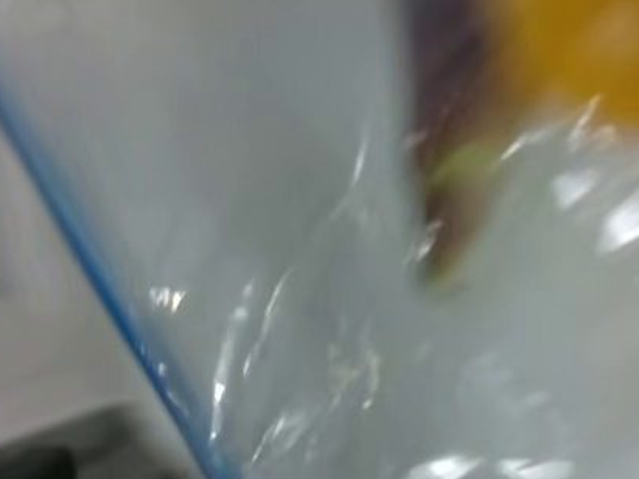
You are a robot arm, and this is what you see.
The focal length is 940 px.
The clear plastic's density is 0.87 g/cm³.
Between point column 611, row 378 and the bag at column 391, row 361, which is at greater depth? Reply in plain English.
Seen from the camera, of point column 611, row 378 and the bag at column 391, row 361 the further one is the bag at column 391, row 361.
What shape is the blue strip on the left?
Long, narrow and nearly straight
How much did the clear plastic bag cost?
Can't tell from the photo.
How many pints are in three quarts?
Six pints
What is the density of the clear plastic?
0.87 g/cm³
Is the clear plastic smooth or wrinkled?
The clear plastic is wrinkled, with shiny creases in it.
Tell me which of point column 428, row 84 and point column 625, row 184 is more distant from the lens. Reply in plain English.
For point column 428, row 84 versus point column 625, row 184, the deeper object is point column 428, row 84.
